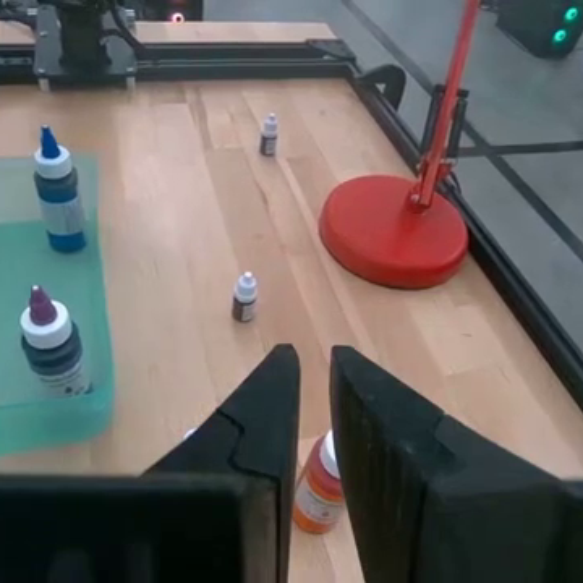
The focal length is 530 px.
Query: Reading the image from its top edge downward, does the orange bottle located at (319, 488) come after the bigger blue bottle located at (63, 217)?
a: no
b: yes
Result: b
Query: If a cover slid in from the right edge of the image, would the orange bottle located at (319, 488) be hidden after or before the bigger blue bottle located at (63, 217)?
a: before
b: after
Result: a
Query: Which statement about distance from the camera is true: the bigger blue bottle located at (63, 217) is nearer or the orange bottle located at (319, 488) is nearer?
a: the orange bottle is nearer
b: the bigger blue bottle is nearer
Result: a
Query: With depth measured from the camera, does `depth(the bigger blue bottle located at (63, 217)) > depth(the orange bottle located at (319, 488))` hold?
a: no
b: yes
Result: b
